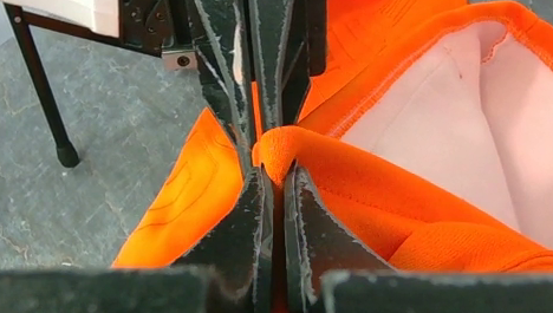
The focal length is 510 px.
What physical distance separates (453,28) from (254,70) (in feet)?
0.728

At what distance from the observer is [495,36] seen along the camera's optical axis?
1.213 feet

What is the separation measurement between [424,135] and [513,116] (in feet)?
0.248

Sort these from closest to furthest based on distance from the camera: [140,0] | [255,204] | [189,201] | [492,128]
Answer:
[255,204] < [140,0] < [492,128] < [189,201]

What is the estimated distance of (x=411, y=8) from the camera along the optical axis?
40.6 centimetres

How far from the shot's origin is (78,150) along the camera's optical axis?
53.5 centimetres

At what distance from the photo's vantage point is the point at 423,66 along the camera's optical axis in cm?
33.6

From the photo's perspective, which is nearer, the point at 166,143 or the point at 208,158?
the point at 208,158

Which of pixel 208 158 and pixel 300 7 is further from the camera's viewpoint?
pixel 208 158

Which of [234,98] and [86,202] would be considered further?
[86,202]

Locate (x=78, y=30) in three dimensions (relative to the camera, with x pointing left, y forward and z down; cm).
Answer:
(14.0, 35.8, -9.0)

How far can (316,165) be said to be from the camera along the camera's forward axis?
0.515ft

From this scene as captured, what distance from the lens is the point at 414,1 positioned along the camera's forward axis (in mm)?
409

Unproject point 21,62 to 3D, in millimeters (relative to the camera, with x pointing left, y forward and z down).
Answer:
(355, 709, -133)

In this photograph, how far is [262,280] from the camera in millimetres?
74

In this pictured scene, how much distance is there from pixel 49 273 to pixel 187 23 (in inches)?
8.27

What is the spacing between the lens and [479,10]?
36.2 cm

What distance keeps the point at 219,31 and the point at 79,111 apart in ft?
1.431

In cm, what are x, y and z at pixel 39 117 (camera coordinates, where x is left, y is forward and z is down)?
(27.9, 60.4, -4.7)

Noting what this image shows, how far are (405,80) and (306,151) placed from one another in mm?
198

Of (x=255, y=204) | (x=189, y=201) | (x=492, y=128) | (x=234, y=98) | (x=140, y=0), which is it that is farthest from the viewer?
(x=189, y=201)

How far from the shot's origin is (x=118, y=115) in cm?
54.1

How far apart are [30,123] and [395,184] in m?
0.540
